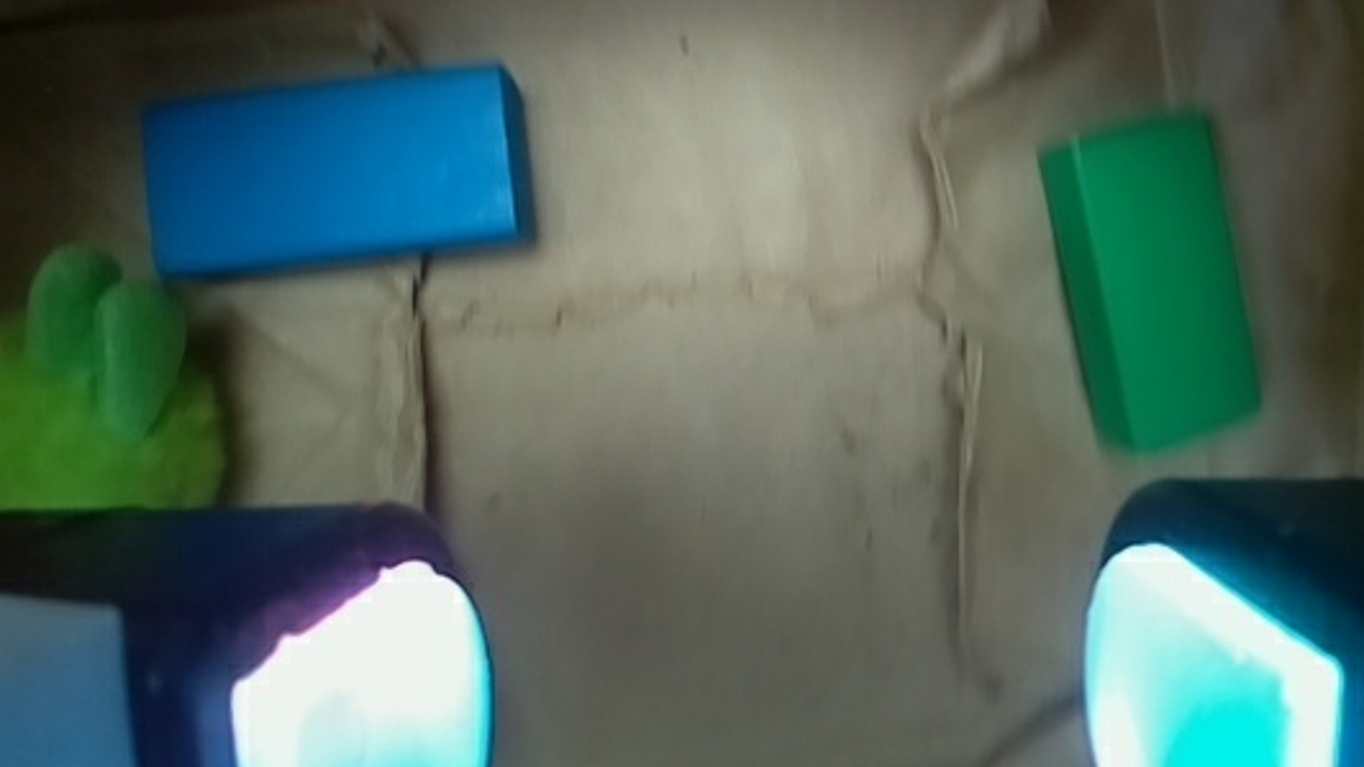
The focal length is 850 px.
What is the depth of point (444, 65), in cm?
16.3
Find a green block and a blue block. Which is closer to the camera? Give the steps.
Green block: pixel (1149, 283), depth ≈ 16.9 cm
Blue block: pixel (337, 170), depth ≈ 14.6 cm
Depths: 14.6 < 16.9
Closer: blue block
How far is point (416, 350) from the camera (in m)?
0.159
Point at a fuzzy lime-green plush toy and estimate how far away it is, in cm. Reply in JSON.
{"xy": [88, 393], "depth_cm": 12.9}
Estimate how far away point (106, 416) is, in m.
0.130
